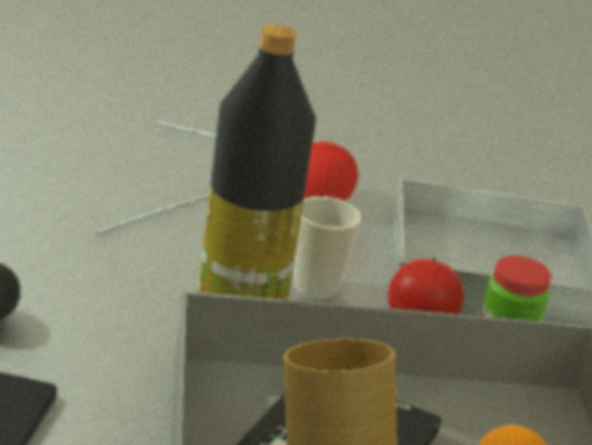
What's the z-distance of the cup at (325, 245) from the camera? Tell me briefly.
Around 1388 millimeters.
What's the z-distance of the point at (26, 403) from the camera? Tell me briefly.
Around 1193 millimeters.
What's the z-distance of the point at (319, 433) from the camera? Tell me briefly.
Around 1059 millimeters.
